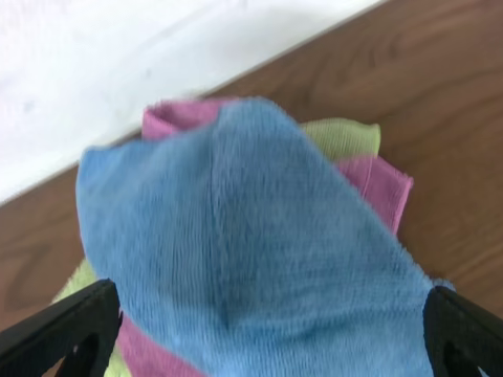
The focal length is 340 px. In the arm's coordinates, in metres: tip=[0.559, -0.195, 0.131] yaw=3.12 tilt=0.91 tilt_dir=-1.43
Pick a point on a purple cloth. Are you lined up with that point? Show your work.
Purple cloth: at (383, 184)
Where the gripper would land if lowered vertically: (303, 330)
Gap right in the image ≈ 0.051 m
Gap up in the image ≈ 0.090 m
Image right, in the arm's axes = (cos(yaw), sin(yaw)) = (cos(3.12), sin(3.12)) = (-1.000, 0.022)
Image up, in the arm's axes = (-sin(yaw), cos(yaw)) = (-0.022, -1.000)
Move = gap right × image right + gap up × image up = 0.051 × (-1.000, 0.022) + 0.090 × (-0.022, -1.000) = (-0.053, -0.089) m
Goal = tip + move = (0.559, -0.195) + (-0.053, -0.089) = (0.506, -0.284) m
Length of the move = √((-0.053)² + (-0.089)²) = 0.104 m
Lined up (within 0.02 m)? 0.104 ≥ 0.02, so no
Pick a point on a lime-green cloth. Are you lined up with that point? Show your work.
Lime-green cloth: at (346, 139)
Where the gripper would land if lowered vertically: (303, 330)
Gap right in the image ≈ 0.031 m
Gap up in the image ≈ 0.122 m
Image right, in the arm's axes = (cos(yaw), sin(yaw)) = (cos(3.12), sin(3.12)) = (-1.000, 0.022)
Image up, in the arm's axes = (-sin(yaw), cos(yaw)) = (-0.022, -1.000)
Move = gap right × image right + gap up × image up = 0.031 × (-1.000, 0.022) + 0.122 × (-0.022, -1.000) = (-0.034, -0.121) m
Goal = tip + move = (0.559, -0.195) + (-0.034, -0.121) = (0.525, -0.316) m
Length of the move = √((-0.034)² + (-0.121)²) = 0.126 m
Lined up (within 0.02 m)? 0.126 ≥ 0.02, so no
